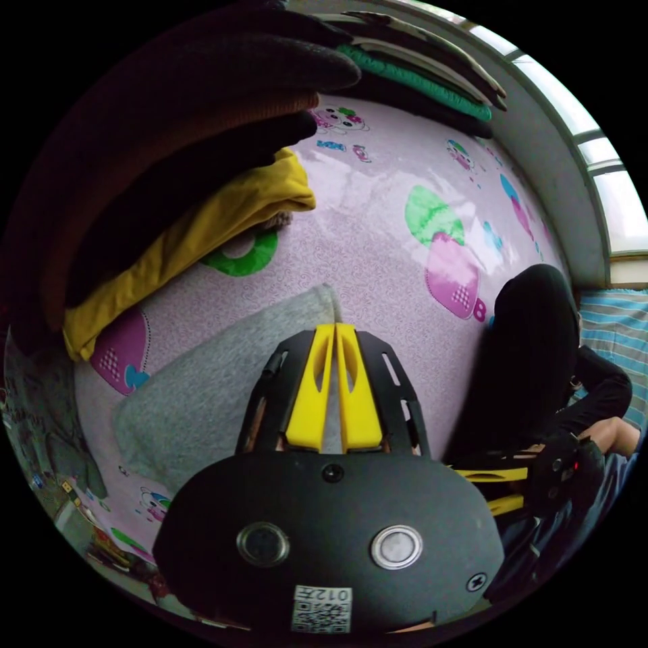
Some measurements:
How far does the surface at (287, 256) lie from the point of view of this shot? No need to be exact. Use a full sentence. The estimated depth of the surface at (287, 256) from the camera is 0.27 metres.
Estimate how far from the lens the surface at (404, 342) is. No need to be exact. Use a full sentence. The image puts the surface at (404, 342) at a depth of 0.31 metres.
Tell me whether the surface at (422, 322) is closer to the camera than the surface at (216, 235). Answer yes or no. No.
